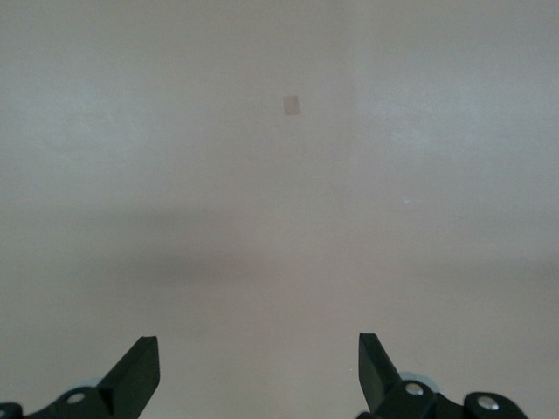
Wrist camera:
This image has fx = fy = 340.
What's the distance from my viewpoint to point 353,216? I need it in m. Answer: 0.565 m
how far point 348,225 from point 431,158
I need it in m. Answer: 0.172 m
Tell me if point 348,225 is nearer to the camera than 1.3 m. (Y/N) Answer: Y
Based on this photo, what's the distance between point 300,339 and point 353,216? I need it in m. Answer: 0.239 m
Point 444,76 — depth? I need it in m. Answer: 0.523 m
